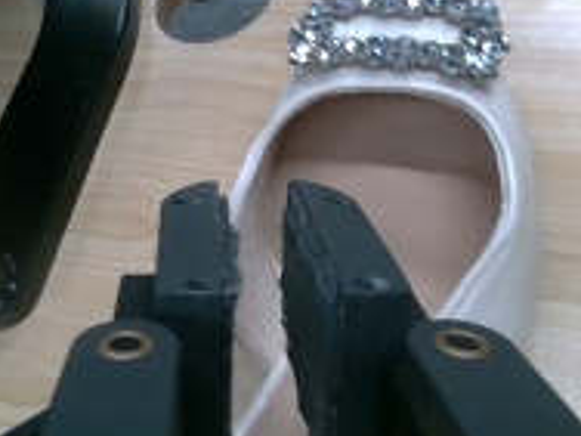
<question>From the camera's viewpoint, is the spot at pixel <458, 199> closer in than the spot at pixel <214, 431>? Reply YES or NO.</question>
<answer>NO</answer>
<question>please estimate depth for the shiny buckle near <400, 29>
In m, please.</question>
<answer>0.184 meters</answer>
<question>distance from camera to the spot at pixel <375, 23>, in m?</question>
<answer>0.186 meters</answer>
